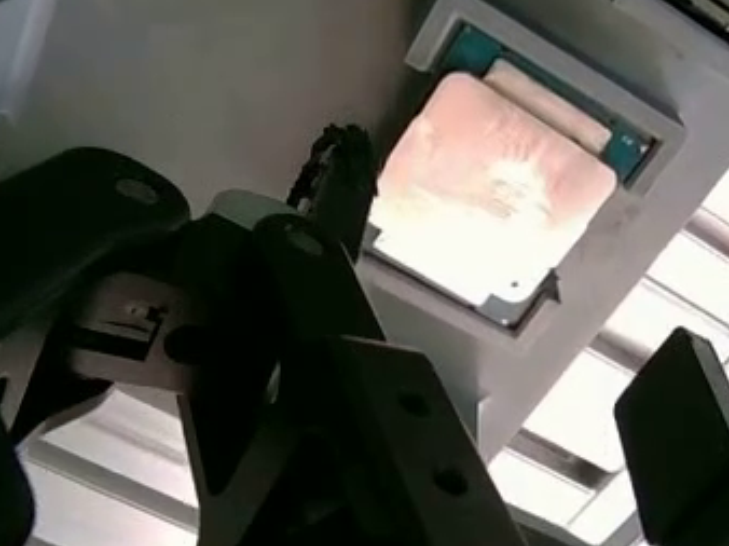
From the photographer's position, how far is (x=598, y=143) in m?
0.172

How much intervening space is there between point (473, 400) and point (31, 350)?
14.4 centimetres

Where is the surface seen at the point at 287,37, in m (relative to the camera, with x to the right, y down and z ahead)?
(-0.015, -0.048, 0.183)

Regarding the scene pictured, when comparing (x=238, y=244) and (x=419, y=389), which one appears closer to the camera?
(x=419, y=389)

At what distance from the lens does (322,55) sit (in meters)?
0.184

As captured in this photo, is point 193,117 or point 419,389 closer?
point 419,389

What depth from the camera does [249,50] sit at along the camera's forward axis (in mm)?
185

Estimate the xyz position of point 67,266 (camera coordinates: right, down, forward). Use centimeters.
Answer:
(-3.1, -0.1, 9.5)

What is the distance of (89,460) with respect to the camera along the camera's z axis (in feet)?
0.844

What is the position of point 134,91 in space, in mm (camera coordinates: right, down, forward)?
(-49, -39, 192)

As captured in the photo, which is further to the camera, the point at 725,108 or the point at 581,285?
the point at 581,285

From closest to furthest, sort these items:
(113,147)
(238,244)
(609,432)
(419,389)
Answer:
(419,389) → (238,244) → (113,147) → (609,432)

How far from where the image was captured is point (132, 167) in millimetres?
116

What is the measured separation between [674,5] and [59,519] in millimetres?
226

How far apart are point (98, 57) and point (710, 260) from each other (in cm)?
14.7

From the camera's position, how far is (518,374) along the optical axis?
0.217 metres

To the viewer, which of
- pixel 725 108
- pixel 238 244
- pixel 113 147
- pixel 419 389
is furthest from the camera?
pixel 113 147

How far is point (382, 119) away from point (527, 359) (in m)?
0.071

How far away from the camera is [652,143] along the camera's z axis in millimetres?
173

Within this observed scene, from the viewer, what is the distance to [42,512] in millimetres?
267

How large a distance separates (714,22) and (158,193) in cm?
10.2

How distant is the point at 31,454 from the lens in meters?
0.258
